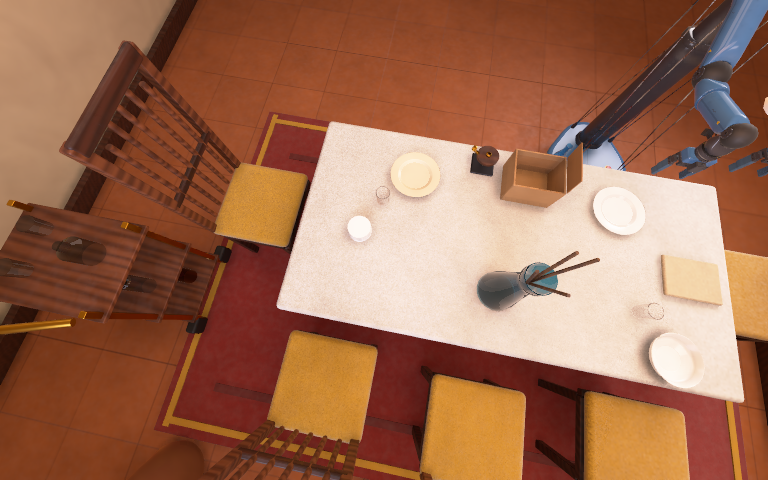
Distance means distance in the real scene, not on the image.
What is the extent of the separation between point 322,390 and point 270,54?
288.8cm

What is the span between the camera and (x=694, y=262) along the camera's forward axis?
4.484ft

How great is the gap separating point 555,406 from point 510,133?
208.7 centimetres

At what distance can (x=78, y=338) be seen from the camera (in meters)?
1.985

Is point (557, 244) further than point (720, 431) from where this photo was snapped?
No

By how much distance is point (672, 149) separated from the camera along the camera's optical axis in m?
2.421

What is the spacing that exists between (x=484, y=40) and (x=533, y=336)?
9.098 feet

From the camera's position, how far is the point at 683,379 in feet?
4.023

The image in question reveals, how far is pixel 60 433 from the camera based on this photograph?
1828 mm

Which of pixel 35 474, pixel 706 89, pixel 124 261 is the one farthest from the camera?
pixel 35 474

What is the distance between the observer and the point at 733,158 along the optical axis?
2400 millimetres

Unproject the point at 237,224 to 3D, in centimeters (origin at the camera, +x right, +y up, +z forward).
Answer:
(-85.6, 9.1, 167.2)

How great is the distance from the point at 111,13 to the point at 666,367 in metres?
4.180

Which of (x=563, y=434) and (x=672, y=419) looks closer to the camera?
(x=672, y=419)

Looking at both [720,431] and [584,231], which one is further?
[720,431]

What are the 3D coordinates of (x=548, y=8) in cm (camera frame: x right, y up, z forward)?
(164.3, 231.3, 285.8)

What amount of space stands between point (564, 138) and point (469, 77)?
3.422 ft

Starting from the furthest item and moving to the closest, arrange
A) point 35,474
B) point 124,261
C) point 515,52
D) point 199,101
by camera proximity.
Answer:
point 515,52, point 199,101, point 35,474, point 124,261

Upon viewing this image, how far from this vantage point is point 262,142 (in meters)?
2.400

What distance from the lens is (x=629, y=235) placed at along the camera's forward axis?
4.670 ft

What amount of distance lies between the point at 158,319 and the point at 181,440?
87.1 centimetres

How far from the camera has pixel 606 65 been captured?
104.89 inches

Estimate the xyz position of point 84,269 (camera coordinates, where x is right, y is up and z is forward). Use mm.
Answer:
(-1373, -135, 1311)
